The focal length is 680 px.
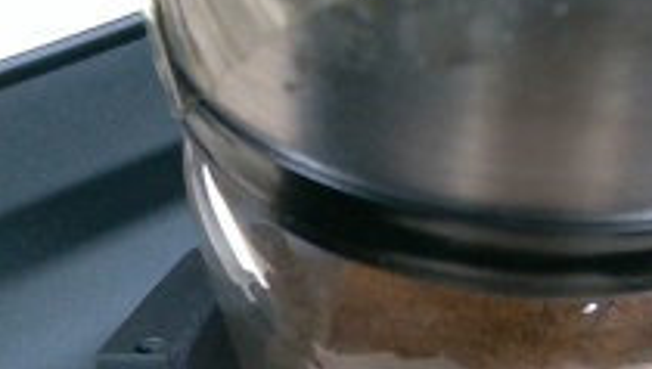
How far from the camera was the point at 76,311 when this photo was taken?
20.6 cm

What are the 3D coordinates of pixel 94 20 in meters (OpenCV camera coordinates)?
(-0.119, -0.085, 0.379)

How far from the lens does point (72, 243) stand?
226 millimetres

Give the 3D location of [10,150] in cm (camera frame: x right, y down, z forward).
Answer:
(-11.4, -1.2, 26.4)

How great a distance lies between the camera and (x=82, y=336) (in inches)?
7.84

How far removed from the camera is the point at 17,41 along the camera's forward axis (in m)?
0.374

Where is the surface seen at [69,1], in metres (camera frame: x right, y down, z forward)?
(-0.139, -0.099, 0.400)

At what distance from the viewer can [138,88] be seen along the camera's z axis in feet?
0.929

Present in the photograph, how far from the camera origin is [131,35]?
31.0cm

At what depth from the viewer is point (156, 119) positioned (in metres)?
0.267

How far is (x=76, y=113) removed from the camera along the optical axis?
275 millimetres

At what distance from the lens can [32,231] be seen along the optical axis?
23.2 centimetres
